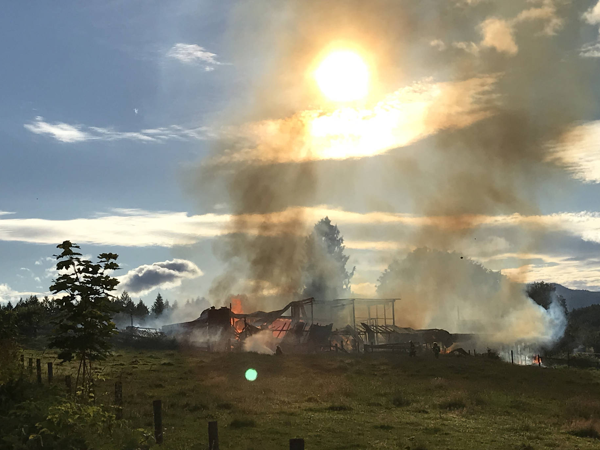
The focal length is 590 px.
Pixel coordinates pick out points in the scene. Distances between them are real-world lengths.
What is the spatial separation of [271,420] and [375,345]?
46670 millimetres

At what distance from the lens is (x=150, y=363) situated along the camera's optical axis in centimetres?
4900

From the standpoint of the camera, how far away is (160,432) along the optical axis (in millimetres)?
18197

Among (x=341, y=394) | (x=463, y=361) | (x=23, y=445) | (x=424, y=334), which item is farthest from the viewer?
(x=424, y=334)

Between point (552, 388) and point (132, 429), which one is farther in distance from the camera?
point (552, 388)

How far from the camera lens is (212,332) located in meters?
71.5

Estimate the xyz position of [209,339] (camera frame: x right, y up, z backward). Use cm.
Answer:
(-1092, -1392, -7145)

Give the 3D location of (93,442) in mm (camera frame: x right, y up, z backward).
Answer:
(-4884, -5166, -13961)

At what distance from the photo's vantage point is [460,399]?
3058 cm

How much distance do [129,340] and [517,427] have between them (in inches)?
2274

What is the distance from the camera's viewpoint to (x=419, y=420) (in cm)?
2571

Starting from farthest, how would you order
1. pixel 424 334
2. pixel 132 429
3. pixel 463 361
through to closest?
1. pixel 424 334
2. pixel 463 361
3. pixel 132 429

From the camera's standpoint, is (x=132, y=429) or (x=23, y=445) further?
(x=132, y=429)

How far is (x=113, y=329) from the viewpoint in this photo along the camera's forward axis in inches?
738

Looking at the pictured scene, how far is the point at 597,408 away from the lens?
91.3 ft

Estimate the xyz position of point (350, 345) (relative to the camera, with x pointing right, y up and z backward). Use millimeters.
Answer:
(6425, -15294, -74524)

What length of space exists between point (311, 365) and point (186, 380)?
14620mm

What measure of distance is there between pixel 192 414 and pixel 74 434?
11.9 meters

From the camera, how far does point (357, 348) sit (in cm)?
7209

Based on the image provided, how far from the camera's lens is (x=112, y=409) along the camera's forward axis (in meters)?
22.5

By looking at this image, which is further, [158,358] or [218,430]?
[158,358]

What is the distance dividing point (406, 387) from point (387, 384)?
1507 millimetres

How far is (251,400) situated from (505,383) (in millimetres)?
19123
